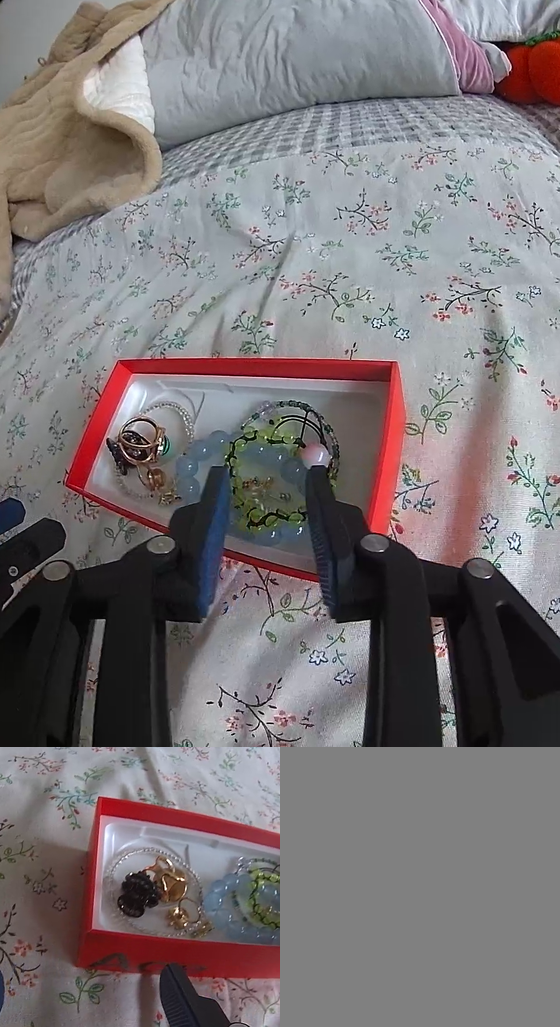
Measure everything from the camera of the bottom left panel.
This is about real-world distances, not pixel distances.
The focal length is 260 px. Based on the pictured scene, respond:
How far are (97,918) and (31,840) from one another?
0.312ft

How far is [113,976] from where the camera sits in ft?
0.627

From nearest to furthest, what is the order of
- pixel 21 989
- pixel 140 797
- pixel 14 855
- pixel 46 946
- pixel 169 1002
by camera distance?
pixel 169 1002, pixel 21 989, pixel 46 946, pixel 14 855, pixel 140 797

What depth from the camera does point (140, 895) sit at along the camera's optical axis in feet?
0.561

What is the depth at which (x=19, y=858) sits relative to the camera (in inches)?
8.12

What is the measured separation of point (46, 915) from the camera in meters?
0.195

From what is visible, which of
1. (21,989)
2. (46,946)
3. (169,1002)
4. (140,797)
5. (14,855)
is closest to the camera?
(169,1002)

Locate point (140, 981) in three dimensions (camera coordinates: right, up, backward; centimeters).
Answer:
(0.1, -6.1, -19.5)

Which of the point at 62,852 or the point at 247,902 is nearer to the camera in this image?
the point at 247,902

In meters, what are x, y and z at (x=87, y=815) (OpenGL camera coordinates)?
(-0.042, 0.058, -0.247)

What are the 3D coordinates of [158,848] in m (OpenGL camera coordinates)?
(0.013, 0.025, -0.208)

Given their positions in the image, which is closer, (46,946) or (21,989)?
(21,989)

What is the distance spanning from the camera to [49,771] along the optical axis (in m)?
0.276

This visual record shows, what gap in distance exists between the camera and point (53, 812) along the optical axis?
238 millimetres

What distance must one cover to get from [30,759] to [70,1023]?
25.5 cm

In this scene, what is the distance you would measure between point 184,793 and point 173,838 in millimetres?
109

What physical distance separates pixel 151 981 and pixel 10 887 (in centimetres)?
11.3

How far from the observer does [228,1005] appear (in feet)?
0.636

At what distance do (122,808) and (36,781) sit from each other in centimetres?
11.1

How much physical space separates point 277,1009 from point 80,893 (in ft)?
0.565

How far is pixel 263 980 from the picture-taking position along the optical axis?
0.217m

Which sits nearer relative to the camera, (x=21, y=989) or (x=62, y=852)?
(x=21, y=989)

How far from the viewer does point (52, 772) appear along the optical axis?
27.3 cm
